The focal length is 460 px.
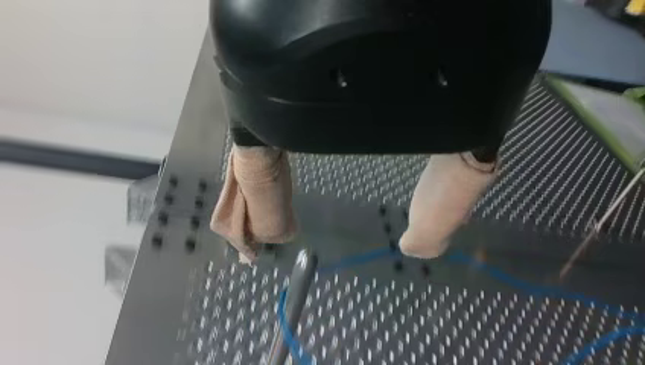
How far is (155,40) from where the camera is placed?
115.5 centimetres

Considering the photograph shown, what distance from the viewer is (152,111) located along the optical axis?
1.275m

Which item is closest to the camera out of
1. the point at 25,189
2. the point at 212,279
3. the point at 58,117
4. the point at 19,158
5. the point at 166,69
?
the point at 212,279

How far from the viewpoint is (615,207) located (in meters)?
0.713

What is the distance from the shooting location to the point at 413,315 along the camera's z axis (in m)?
0.440

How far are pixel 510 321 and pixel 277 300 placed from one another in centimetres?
23.7

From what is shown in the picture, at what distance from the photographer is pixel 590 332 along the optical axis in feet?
1.589

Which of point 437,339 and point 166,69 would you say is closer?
point 437,339

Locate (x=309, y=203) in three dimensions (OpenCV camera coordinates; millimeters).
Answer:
(-21, 7, 535)

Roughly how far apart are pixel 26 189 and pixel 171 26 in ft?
2.505

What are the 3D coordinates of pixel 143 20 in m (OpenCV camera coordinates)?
(-0.449, -0.430, 1.131)

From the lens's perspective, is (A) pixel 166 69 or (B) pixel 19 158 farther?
(A) pixel 166 69

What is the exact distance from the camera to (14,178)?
1.631 feet

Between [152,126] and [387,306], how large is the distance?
1.063 m

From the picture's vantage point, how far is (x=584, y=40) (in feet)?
4.569

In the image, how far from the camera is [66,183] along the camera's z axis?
51.2 cm

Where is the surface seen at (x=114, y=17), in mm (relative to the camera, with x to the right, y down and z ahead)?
(-521, -439, 1135)

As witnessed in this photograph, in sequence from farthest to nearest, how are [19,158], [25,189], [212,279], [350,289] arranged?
[19,158], [25,189], [350,289], [212,279]

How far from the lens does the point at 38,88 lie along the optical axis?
4.177 feet

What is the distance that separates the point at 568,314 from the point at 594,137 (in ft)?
1.869

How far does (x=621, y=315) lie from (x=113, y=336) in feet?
1.703

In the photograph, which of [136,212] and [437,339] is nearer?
[437,339]

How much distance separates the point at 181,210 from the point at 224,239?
0.057m
